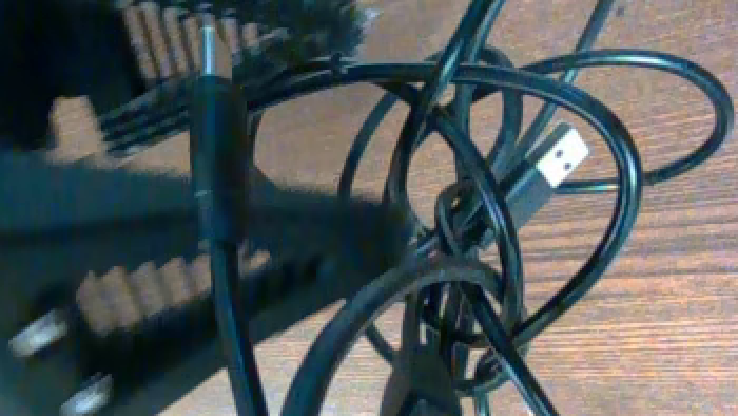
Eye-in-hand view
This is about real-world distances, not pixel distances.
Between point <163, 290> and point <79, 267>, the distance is 17 mm.
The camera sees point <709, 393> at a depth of 299 mm.
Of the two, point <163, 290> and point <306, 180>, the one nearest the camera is point <163, 290>.
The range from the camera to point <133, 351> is 111 mm.
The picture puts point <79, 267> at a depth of 94 mm.
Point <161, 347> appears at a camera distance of 113 mm.
